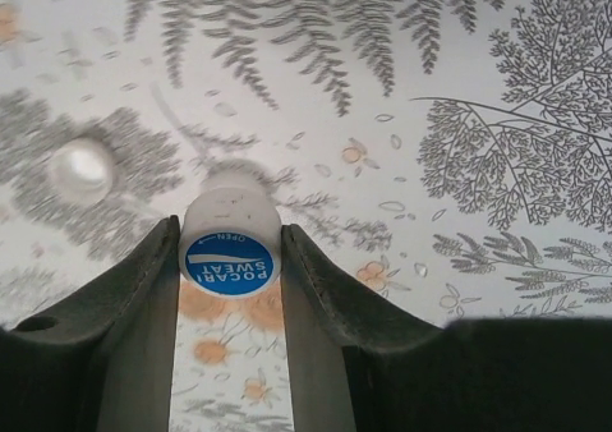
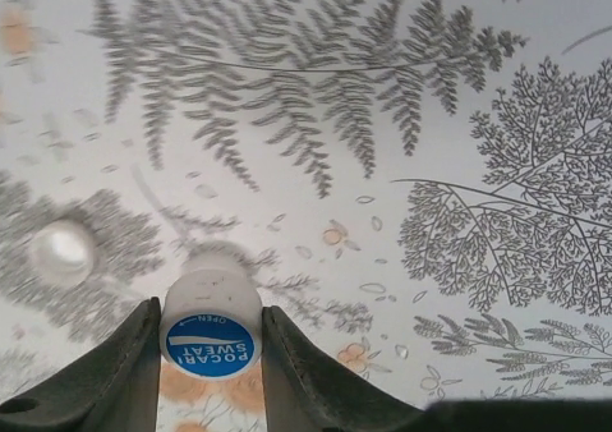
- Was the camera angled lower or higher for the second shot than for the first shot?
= higher
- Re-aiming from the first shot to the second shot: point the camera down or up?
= up
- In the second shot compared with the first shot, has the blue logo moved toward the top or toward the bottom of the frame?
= toward the bottom
